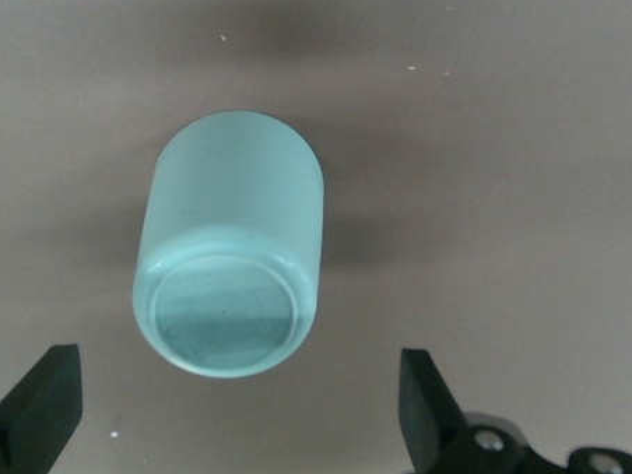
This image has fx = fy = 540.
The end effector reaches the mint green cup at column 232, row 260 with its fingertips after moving 0.3 cm left, 3.2 cm up and 0.3 cm back.
